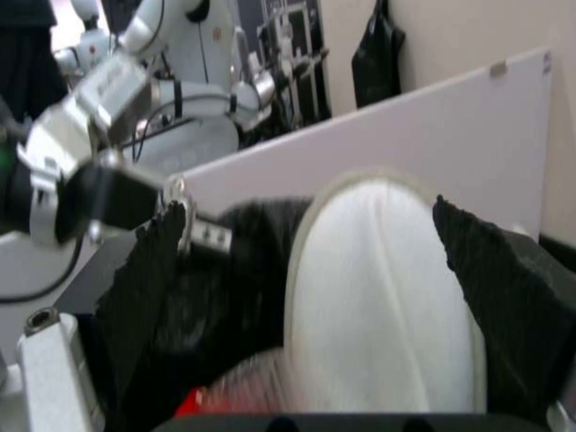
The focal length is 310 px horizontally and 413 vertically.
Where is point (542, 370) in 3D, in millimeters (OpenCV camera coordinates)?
(63, 29, 76)

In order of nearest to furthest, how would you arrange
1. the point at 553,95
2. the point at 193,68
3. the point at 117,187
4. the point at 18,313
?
the point at 117,187 → the point at 18,313 → the point at 553,95 → the point at 193,68

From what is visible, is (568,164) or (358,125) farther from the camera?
(568,164)

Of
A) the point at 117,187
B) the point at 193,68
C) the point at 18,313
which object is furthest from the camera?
the point at 193,68

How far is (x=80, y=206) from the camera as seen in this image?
0.596 ft

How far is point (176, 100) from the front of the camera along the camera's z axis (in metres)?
0.812

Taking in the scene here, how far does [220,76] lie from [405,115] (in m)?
0.636

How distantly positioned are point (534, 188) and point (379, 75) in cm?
64.2

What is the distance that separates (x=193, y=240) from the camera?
0.219m

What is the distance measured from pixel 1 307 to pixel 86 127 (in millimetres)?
393

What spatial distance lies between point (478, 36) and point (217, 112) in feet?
2.473

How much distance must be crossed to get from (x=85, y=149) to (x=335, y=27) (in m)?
1.586

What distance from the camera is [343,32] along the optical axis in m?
1.517

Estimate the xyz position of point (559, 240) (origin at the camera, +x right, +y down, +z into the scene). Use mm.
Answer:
(697, 47, 784)

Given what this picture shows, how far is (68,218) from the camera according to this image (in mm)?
189

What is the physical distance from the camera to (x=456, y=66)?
0.945 meters

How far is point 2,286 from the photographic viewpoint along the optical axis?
436 millimetres

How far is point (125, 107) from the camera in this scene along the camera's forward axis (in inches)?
8.75

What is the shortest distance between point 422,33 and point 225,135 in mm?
718

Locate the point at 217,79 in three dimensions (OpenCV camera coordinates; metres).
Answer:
(-0.231, -0.335, 0.998)

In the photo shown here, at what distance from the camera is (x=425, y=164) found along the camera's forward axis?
25.13 inches

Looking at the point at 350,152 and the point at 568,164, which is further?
the point at 568,164

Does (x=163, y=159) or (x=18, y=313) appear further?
(x=163, y=159)
